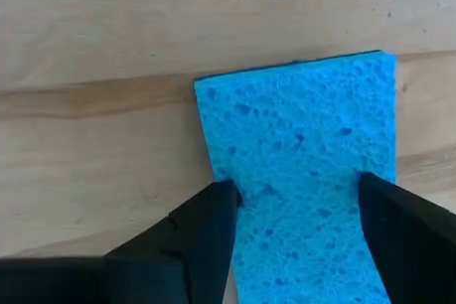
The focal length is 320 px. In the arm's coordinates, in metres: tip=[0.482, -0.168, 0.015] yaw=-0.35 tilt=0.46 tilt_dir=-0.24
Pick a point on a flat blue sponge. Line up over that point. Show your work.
Flat blue sponge: pixel (300, 135)
Where the gripper would land: (292, 184)
Offset right in the image ~ 0.000 m
Offset up in the image ~ 0.018 m
Image right, in the arm's axes = (cos(yaw), sin(yaw)) = (cos(-0.35), sin(-0.35)) = (0.939, -0.343)
Image up, in the arm's axes = (-sin(yaw), cos(yaw)) = (0.343, 0.939)
Move = offset right * image right + offset up * image up = 0.000 * (0.939, -0.343) + 0.018 * (0.343, 0.939) = (0.006, 0.017) m
New position = tip + move = (0.482, -0.168) + (0.006, 0.017) = (0.488, -0.151) m
Length of the move = sqrt(0.006**2 + 0.017**2) = 0.018 m
Lined up to begin with (within 0.02 m)? 0.018 < 0.02, so yes
